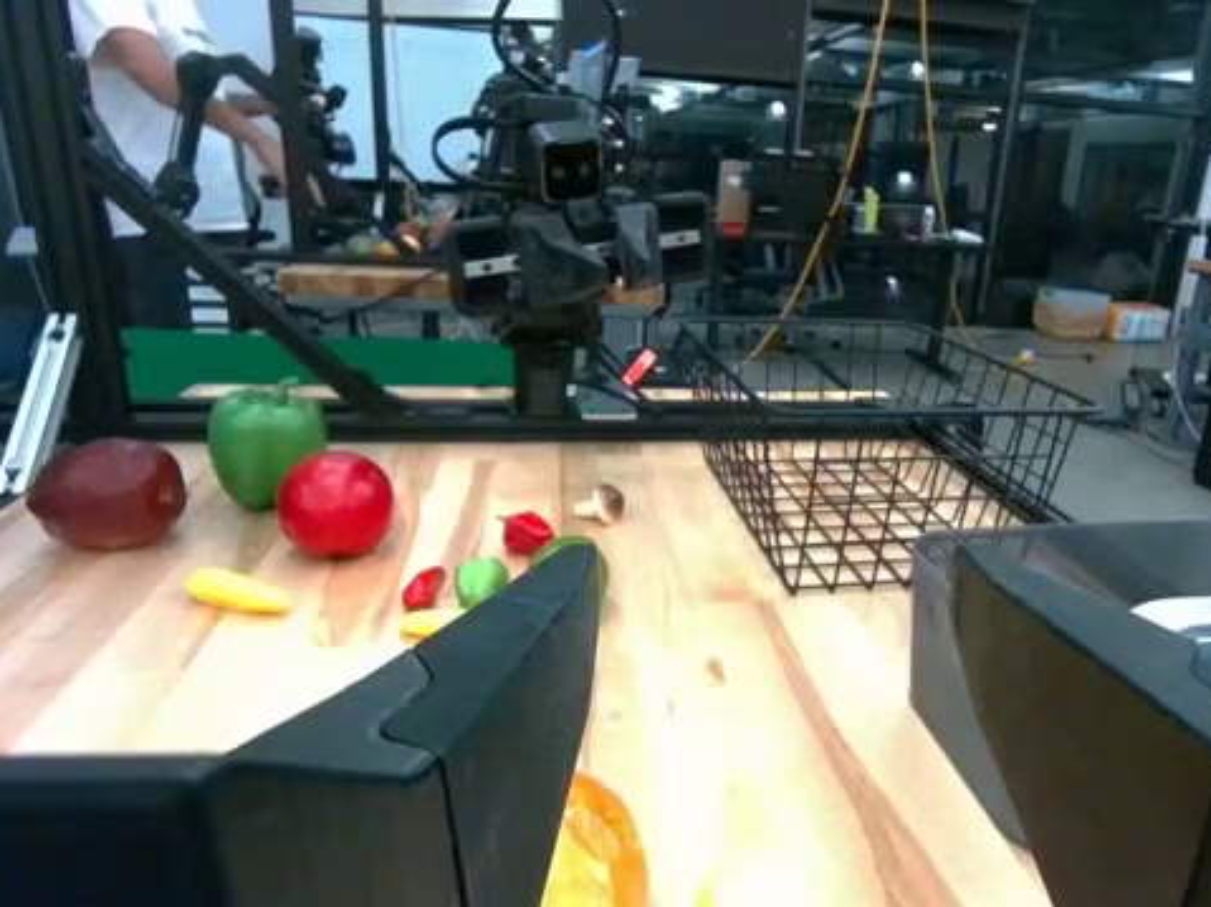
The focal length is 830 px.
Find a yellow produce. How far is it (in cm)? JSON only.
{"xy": [231, 592], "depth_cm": 44.6}
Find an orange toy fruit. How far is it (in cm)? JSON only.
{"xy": [597, 870], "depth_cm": 29.7}
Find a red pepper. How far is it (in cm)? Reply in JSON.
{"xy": [529, 531], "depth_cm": 52.6}
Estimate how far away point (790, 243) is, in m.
4.489
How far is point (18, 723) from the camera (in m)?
0.353
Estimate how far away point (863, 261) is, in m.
4.736
